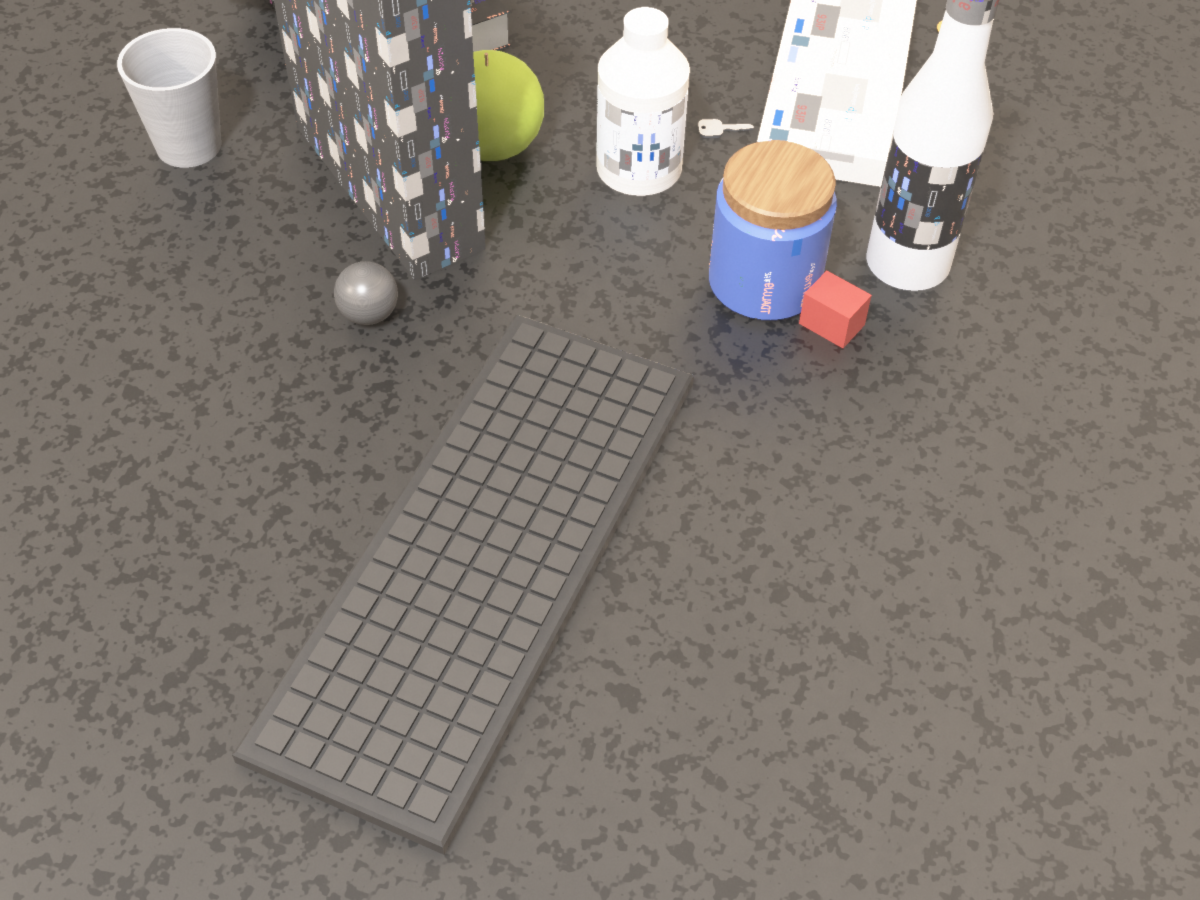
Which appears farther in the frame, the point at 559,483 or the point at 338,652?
the point at 559,483

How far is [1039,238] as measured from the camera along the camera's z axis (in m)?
1.113

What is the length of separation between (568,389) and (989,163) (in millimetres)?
394

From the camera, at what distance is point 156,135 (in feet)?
3.672

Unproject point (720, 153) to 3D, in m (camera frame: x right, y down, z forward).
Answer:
(0.091, -0.224, 1.162)

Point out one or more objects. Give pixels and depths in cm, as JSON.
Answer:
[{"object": "jar", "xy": [771, 228], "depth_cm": 99.0}, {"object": "ball", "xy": [365, 293], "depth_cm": 102.1}]

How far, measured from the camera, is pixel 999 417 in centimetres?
101.3

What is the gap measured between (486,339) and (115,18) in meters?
0.464

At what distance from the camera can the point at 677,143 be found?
1.111 m

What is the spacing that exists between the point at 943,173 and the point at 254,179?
1.635ft

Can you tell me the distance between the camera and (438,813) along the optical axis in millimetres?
822

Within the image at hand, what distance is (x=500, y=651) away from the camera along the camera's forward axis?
0.882m

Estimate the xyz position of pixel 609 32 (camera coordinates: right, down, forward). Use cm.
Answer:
(0.8, -33.8, 124.7)

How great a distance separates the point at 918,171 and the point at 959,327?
0.122 metres

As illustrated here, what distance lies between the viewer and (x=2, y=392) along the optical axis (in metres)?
1.013

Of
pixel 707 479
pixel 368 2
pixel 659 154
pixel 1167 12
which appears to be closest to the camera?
pixel 368 2

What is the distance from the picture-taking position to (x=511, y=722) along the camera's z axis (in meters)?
0.865
